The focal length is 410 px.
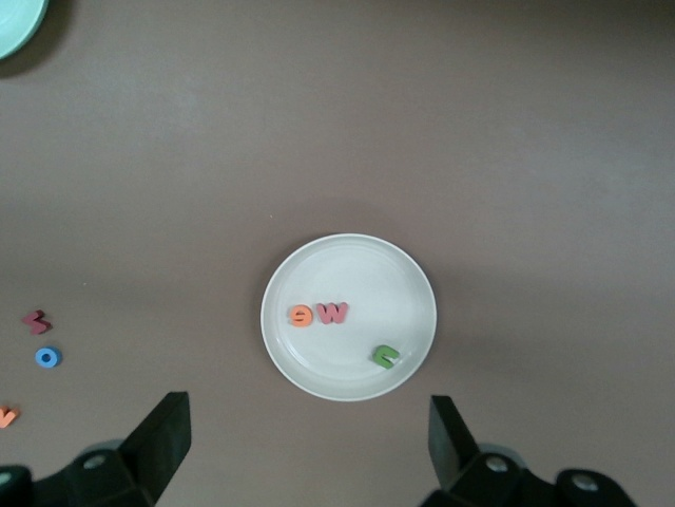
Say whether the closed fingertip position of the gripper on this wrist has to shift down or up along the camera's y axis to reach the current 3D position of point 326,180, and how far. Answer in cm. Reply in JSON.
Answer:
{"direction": "up", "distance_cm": 14.3}

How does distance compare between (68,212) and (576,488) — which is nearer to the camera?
(576,488)

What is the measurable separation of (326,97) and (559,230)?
1.003 ft

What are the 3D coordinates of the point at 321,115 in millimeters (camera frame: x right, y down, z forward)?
(-21, -152, 444)

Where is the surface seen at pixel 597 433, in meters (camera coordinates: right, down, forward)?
(0.330, 0.228, 0.517)

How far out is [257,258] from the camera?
0.471 m

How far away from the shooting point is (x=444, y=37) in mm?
431

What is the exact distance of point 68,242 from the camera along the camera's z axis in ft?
1.524

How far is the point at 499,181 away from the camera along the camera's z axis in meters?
0.459

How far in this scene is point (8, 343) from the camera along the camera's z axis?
1.591 ft

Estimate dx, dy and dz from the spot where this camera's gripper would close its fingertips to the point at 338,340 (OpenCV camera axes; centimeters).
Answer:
(0.8, 4.2, 32.1)

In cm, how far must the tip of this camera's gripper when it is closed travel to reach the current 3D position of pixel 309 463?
41.2

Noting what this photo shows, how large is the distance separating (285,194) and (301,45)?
158 mm

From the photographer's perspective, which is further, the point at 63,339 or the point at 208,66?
the point at 63,339

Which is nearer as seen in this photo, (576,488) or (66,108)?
(576,488)

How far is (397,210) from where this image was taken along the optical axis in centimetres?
46.3

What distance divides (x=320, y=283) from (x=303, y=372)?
11.0 centimetres

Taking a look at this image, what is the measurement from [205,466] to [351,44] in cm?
53.4

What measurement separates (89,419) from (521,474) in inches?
22.07

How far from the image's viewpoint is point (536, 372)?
0.501m

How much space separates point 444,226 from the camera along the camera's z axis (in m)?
0.467

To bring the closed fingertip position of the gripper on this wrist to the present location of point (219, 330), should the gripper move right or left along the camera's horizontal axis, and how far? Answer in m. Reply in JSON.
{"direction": "left", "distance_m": 0.132}

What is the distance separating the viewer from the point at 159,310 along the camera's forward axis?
1.575 feet

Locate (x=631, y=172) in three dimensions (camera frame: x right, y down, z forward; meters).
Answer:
(0.331, -0.094, 0.460)

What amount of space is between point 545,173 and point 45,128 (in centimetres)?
55.6
